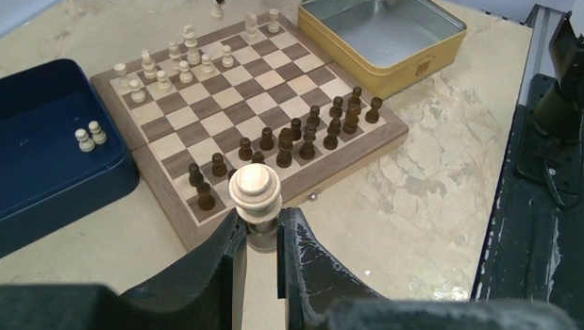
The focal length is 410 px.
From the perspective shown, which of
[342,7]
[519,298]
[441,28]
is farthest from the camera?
[342,7]

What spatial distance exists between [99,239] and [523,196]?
459 millimetres

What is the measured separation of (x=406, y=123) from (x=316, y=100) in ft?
0.369

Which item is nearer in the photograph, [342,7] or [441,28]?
[441,28]

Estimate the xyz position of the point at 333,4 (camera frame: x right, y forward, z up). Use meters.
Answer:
(0.065, 0.626, 0.252)

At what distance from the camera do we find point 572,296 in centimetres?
38.8

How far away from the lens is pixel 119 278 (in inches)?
15.16

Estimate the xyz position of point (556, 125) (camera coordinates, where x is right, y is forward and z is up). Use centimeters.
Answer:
(31.7, 48.2, 4.7)

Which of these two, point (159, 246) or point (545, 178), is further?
point (545, 178)

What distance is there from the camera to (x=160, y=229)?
0.417m

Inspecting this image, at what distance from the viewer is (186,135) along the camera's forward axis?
0.459 m

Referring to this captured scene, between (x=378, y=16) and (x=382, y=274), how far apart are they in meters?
0.436

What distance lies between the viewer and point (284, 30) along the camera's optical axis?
1.910 feet

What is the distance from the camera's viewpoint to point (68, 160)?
18.05 inches

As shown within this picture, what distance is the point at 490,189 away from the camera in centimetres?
46.8

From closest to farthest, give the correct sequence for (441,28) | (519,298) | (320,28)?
(519,298), (320,28), (441,28)

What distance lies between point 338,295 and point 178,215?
386mm

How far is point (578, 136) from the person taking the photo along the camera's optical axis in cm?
47.7

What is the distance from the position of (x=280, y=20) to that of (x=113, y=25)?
257mm

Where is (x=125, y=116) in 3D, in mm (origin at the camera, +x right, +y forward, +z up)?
(-196, 471, 57)

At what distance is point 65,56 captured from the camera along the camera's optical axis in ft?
1.852

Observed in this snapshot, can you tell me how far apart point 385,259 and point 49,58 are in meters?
0.520

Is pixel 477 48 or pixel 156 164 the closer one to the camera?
pixel 156 164
